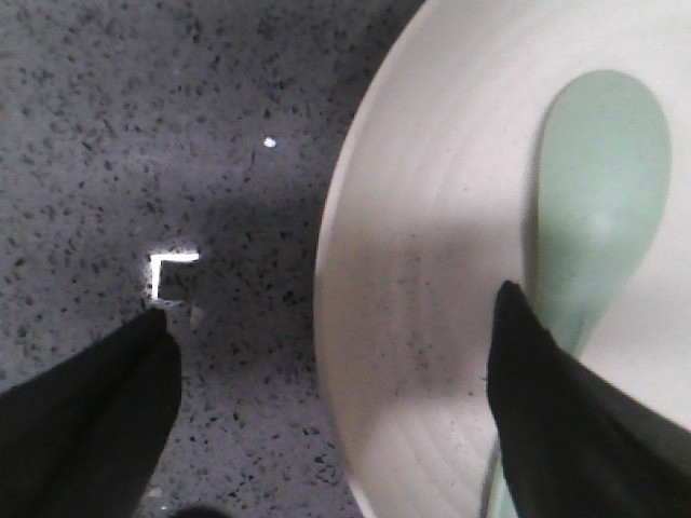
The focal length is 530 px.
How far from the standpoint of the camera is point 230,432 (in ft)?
0.524

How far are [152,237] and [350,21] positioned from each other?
0.273 ft

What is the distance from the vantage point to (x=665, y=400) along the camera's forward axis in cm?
16.4

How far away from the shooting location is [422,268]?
15.5cm

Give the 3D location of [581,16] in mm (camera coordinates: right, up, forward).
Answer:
(64, 60, 146)

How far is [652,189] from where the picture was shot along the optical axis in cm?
15.2

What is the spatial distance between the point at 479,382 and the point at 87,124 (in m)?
0.136

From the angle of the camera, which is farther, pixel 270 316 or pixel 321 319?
pixel 270 316

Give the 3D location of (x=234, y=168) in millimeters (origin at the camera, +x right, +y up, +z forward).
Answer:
(-32, 19, 151)

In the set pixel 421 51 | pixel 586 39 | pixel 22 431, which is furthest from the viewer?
pixel 586 39

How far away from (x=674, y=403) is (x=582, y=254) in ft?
0.188

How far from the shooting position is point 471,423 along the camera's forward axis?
0.161 metres

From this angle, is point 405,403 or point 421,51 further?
point 405,403

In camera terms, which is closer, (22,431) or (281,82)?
(22,431)

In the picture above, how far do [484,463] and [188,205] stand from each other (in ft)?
0.383

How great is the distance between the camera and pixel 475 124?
14.9 cm

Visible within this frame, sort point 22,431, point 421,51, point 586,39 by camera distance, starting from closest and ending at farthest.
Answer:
point 22,431 < point 421,51 < point 586,39

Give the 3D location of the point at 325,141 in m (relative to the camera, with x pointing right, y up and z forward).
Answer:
(-0.006, 0.027, 0.152)

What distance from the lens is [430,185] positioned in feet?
0.492

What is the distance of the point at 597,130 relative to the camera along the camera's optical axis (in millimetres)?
148

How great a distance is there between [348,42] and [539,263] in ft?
0.278

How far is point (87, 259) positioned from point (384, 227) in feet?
0.280

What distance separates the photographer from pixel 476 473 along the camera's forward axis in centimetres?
16.0
